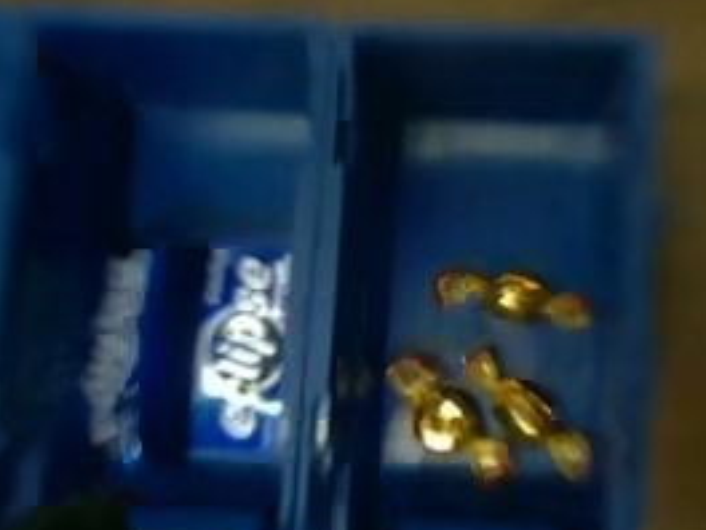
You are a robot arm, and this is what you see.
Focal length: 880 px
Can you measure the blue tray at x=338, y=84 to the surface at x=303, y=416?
Approx. 8.6cm

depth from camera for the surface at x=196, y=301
Approx. 29.6cm

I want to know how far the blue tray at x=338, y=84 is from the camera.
Approx. 23.4cm

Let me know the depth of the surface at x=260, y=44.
Approx. 24.9cm

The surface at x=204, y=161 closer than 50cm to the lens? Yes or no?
Yes

